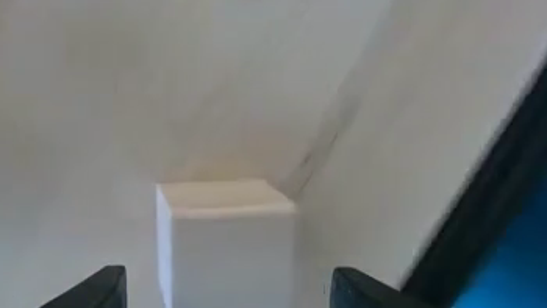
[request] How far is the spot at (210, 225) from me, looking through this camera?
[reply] From the look of it, the spot at (210, 225) is 113 millimetres from the camera.
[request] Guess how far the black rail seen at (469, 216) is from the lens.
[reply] Along the camera's viewing axis, the black rail seen at (469, 216) is 171 millimetres out.
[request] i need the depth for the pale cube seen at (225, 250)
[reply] The distance from the camera to the pale cube seen at (225, 250) comes out to 115 millimetres.
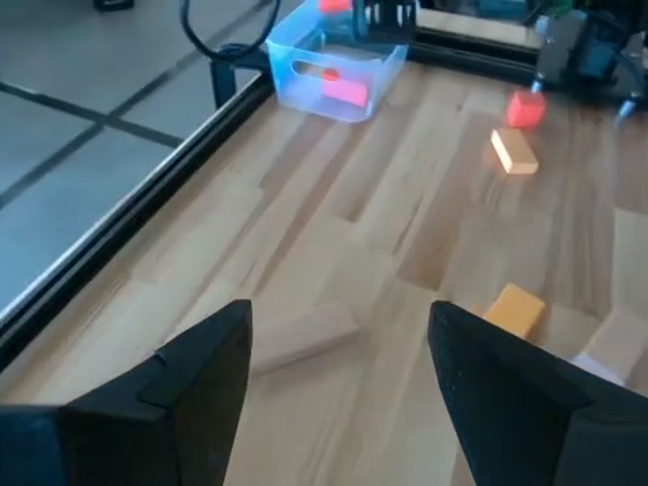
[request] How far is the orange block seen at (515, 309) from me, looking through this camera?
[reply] From the look of it, the orange block seen at (515, 309) is 326 millimetres from the camera.
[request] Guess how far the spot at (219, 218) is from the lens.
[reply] Along the camera's viewing axis, the spot at (219, 218) is 423 millimetres out.
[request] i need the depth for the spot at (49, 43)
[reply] The distance from the camera to the spot at (49, 43) comes out to 2521 millimetres.
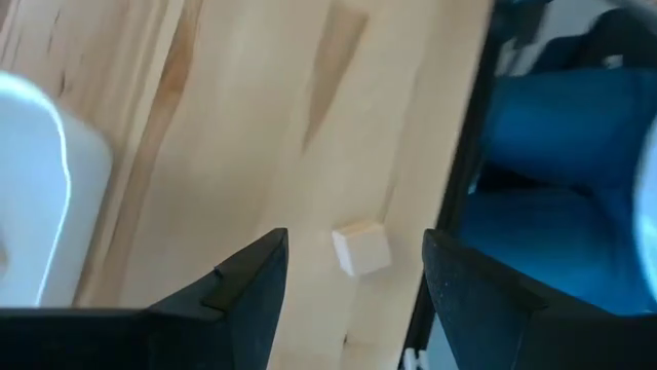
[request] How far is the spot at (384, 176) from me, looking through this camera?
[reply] From the look of it, the spot at (384, 176) is 268 millimetres from the camera.
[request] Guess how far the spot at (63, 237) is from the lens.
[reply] Along the camera's viewing axis, the spot at (63, 237) is 196 millimetres out.
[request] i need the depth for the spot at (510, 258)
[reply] The distance from the camera to the spot at (510, 258) comes out to 312 millimetres.
